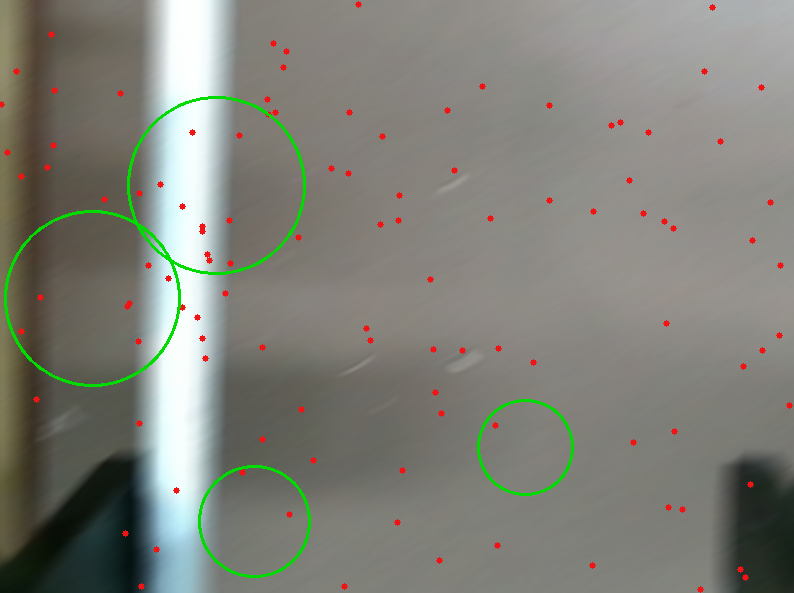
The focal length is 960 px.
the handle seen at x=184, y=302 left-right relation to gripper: left
